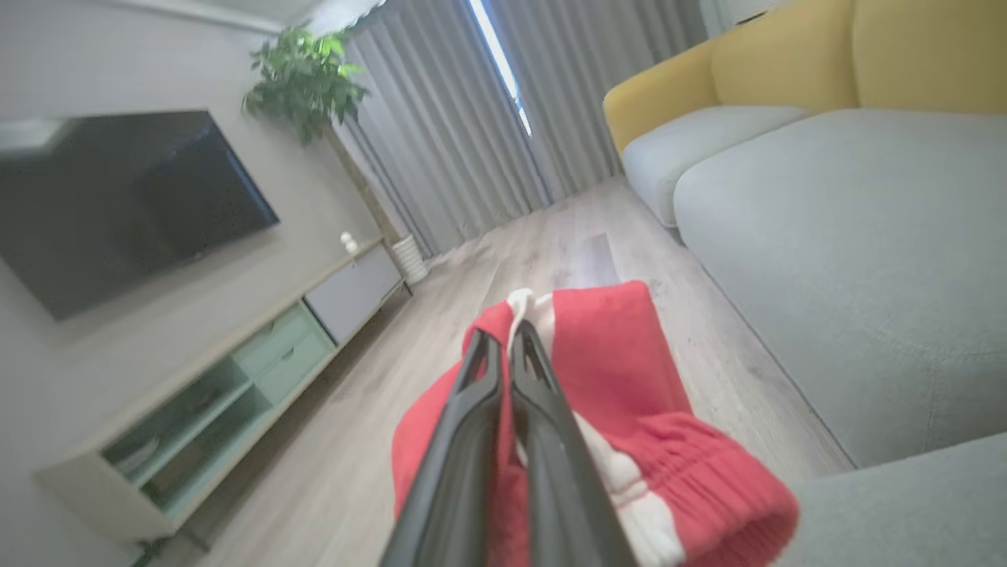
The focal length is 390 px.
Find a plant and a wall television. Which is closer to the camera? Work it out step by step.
Plant: at (303, 79), depth ≈ 249.5 cm
Wall television: at (119, 205), depth ≈ 156.4 cm
Compare the depths: 156.4 < 249.5
Answer: wall television
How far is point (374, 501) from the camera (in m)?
1.11
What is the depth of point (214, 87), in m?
2.29
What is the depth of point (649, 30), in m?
2.85
